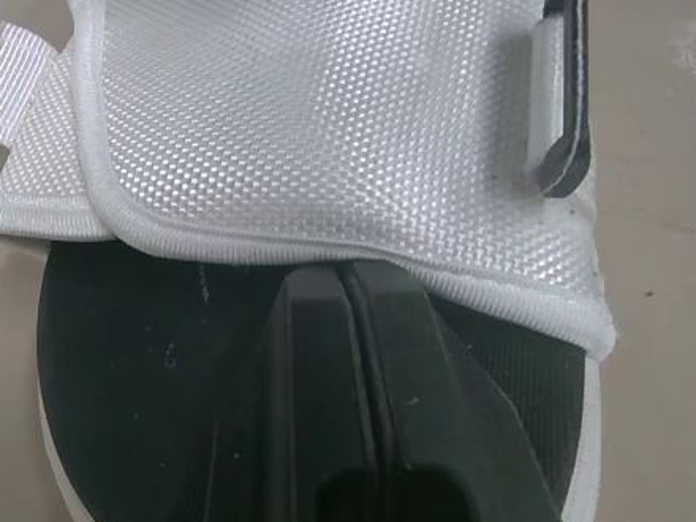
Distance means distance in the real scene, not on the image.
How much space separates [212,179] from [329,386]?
51 millimetres

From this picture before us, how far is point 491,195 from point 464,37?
0.104ft

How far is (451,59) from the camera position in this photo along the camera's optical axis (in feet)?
0.349

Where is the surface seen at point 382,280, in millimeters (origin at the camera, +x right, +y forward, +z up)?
(4, 80, -3)

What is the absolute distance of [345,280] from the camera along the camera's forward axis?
0.080 m

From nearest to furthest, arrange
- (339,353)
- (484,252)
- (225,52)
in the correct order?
(339,353), (484,252), (225,52)

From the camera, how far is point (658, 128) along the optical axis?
0.184m

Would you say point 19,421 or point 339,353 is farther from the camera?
point 19,421

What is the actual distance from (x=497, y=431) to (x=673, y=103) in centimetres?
16.5

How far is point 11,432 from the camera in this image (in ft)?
0.417

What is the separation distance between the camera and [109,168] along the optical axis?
10.5cm

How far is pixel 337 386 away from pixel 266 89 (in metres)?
0.064

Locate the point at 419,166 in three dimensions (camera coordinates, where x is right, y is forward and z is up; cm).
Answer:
(1.1, 9.6, 1.4)

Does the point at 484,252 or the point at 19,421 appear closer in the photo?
the point at 484,252

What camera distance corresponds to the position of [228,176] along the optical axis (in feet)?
0.323

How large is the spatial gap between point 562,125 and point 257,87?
0.050 metres

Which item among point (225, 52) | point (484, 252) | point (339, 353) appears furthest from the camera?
point (225, 52)

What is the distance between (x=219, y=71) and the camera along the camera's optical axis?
0.112 m

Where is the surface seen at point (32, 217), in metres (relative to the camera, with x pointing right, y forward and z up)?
(-0.060, 0.112, 0.008)

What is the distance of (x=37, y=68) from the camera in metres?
0.129

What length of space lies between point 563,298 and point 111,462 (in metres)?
0.072

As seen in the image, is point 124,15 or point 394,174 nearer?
point 394,174

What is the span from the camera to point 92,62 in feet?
0.391
